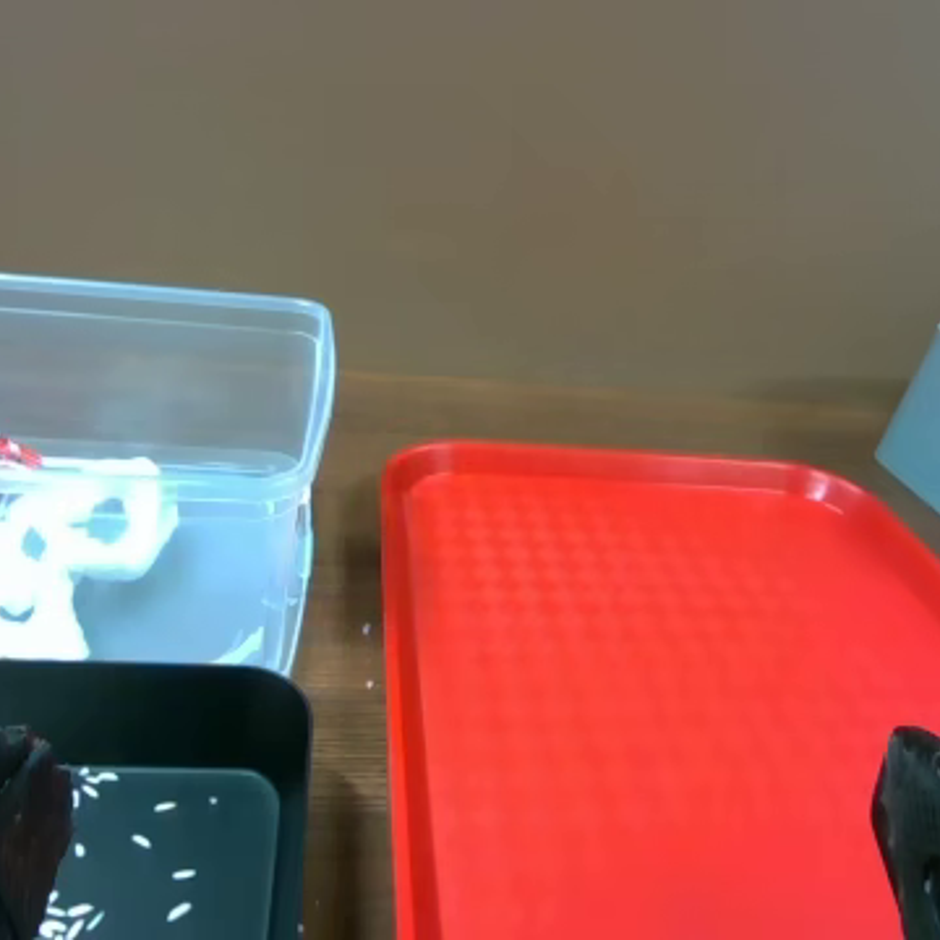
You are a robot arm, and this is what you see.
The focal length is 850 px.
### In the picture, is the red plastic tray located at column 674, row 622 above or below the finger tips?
The red plastic tray located at column 674, row 622 appears above the finger tips in the picture.

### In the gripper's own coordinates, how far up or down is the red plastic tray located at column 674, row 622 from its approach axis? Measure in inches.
Go 6.6 inches down.

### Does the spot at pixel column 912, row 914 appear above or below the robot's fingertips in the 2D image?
In the 2D image, the spot at pixel column 912, row 914 is below the robot's fingertips.

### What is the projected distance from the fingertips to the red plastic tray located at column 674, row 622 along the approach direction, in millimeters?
Estimated 259 millimeters.

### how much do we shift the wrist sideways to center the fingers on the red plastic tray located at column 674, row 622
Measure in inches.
My estimate is 3.8 inches right.

